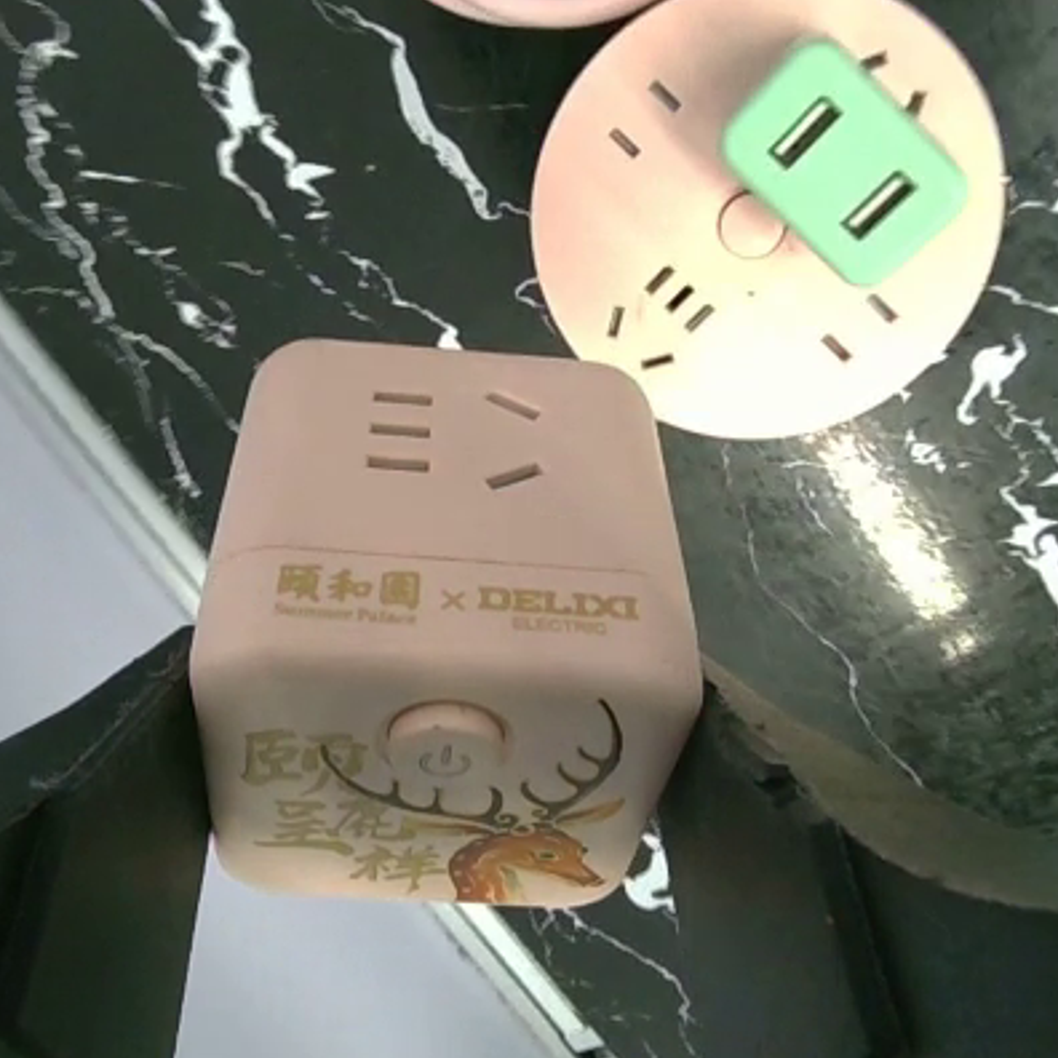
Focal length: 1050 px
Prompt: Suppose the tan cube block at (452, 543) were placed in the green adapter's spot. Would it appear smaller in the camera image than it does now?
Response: yes

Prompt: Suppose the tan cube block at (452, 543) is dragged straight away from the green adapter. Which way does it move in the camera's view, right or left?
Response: left

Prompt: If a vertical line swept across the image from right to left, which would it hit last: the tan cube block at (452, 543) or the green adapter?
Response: the tan cube block

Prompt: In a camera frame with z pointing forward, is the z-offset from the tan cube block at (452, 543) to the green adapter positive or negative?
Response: positive

